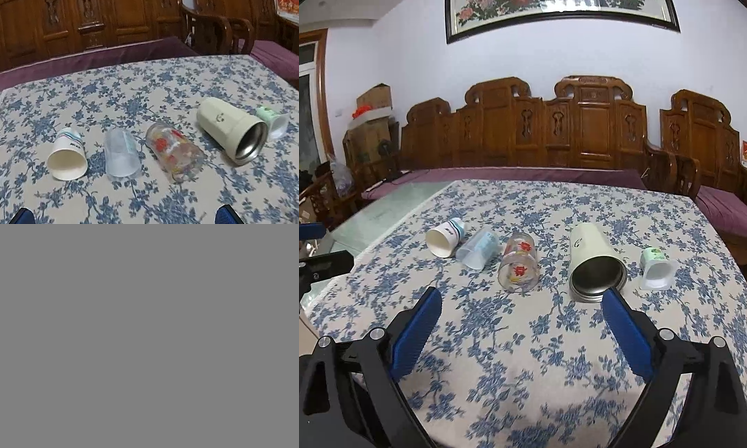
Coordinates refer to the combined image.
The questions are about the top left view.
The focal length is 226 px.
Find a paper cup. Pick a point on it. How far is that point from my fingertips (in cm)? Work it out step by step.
Where the fingertips would meet: at (125, 203), depth: about 13.1 cm
Paper cup: at (67, 155), depth: about 37.0 cm
Ahead = object depth - fingertip depth = 37.0 - 13.1 = 23.9 cm
Right of the fingertips: about -9.6 cm
Down from the fingertips: about -1.7 cm
Straight-line distance = sqrt(ahead^2 + right^2 + down^2) = sqrt(23.9^2 + (-9.6)^2 + (-1.7)^2) = 25.8 cm
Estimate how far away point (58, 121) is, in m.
0.536
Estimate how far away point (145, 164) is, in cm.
41.0
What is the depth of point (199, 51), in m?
1.093
